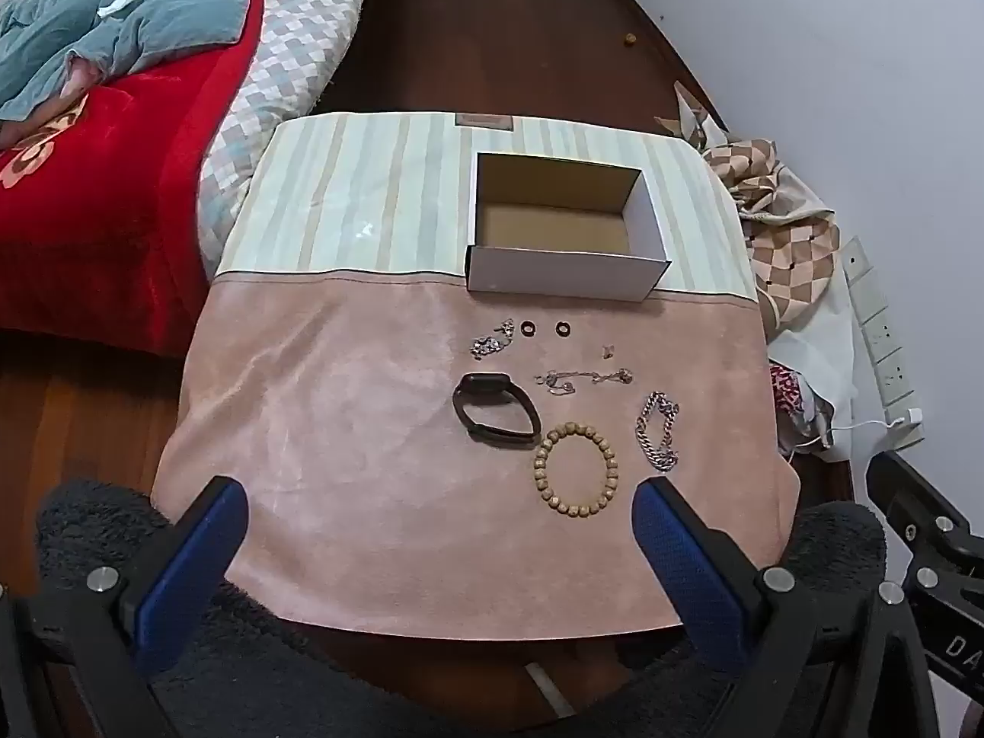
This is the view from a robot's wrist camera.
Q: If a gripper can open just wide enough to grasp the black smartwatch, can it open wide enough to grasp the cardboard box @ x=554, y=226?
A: no
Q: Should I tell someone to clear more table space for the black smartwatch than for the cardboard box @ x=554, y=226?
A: no
